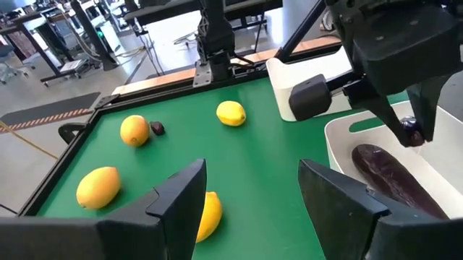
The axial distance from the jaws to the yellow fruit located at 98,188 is 22.3 centimetres.
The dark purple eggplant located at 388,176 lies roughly 24.2 centimetres from the fingertips.
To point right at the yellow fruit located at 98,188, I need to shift 22.7 centimetres left and 15.6 centimetres down.
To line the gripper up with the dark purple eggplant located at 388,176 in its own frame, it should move 17.2 centimetres right and 8.8 centimetres down.
